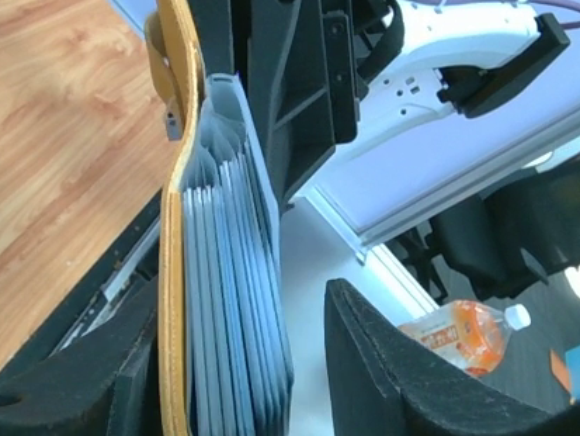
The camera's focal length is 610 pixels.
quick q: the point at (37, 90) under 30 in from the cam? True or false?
True
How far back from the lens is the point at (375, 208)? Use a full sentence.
The point at (375, 208) appears at a camera distance of 100 cm.
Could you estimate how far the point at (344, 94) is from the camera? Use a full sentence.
The z-distance from the camera to the point at (344, 94) is 23 cm.
